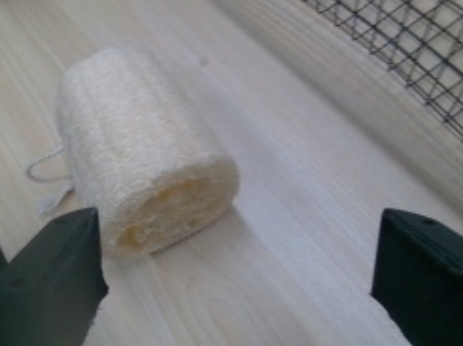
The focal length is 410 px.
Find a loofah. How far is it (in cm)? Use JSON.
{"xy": [140, 152], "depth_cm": 14.9}
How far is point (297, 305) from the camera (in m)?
0.18
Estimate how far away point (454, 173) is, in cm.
18.7
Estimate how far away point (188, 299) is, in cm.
18.8
